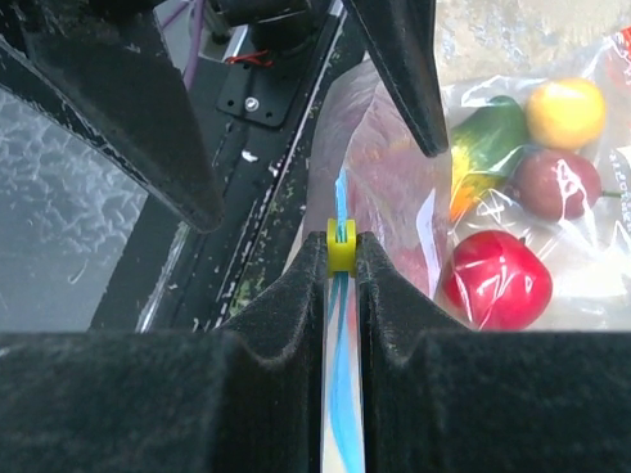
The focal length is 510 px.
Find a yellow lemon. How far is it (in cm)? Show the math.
Position in the image: (567, 108)
Endpoints: (527, 119), (604, 109)
Apparent span = √((604 − 527)² + (119 − 109)²) = 78 px
Actual span ≈ 6.2 cm
Depth = focal length × actual span ÷ apparent span = 510 × 6.2 ÷ 78 = 40.5 cm
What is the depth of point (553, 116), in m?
0.405
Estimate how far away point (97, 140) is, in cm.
13.5
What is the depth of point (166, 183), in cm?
14.4
